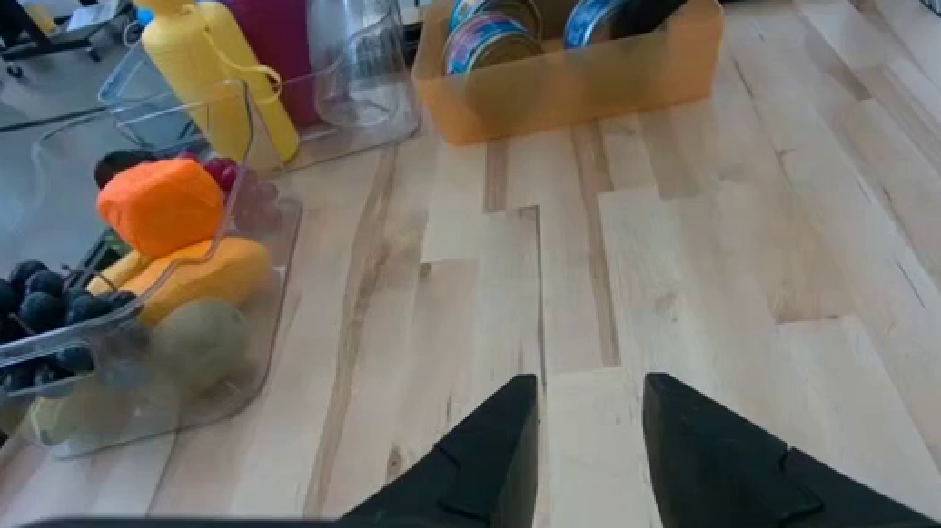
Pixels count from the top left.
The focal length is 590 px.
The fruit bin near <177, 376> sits 0.317 meters from the gripper's fingertips.
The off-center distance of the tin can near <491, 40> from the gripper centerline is 0.050 meters left.
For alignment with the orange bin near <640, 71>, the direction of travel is right.
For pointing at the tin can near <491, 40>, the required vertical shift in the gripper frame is up.
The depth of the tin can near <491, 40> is 0.467 meters.
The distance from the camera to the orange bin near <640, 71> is 0.471 meters.
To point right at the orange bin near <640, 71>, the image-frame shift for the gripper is up.
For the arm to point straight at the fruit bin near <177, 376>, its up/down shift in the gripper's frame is 0.105 meters down.
